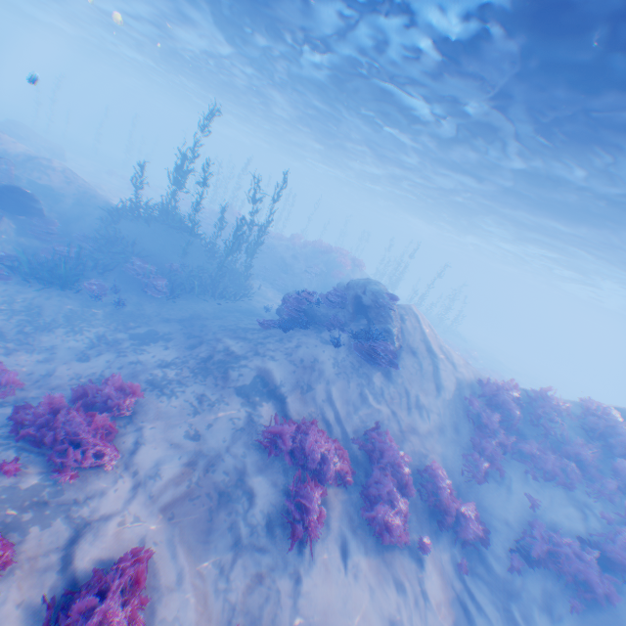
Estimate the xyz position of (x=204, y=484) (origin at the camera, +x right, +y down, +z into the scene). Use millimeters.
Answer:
(-2406, 3822, 6969)

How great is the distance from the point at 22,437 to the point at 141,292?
946 cm

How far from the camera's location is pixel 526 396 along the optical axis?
41.1 ft

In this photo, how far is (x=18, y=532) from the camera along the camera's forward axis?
4.72 meters

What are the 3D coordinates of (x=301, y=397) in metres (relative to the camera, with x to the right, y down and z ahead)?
(-0.36, 2.68, 9.90)

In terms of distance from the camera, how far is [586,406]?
12.5 meters

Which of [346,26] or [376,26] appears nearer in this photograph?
[376,26]

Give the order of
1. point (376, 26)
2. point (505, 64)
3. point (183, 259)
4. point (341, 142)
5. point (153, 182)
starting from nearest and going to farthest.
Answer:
point (505, 64) → point (376, 26) → point (183, 259) → point (341, 142) → point (153, 182)

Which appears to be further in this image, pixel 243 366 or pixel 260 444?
pixel 243 366

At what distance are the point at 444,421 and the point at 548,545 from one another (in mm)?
4090

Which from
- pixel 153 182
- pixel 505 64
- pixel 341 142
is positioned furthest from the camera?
pixel 153 182

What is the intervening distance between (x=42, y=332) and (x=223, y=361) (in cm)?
669

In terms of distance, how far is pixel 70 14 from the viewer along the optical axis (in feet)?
95.9

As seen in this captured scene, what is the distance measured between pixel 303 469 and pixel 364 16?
47.2 feet

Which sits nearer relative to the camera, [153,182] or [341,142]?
[341,142]

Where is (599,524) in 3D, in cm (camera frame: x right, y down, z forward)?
(864, 640, 945)

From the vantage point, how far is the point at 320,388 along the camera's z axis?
10.2 metres

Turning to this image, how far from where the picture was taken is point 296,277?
24062 millimetres

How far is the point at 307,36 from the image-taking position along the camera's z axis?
1351 centimetres

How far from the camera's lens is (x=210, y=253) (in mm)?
18766

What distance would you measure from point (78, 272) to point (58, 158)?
84.5 ft

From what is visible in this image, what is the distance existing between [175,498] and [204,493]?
1.92 feet

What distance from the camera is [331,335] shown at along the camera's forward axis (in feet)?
40.6
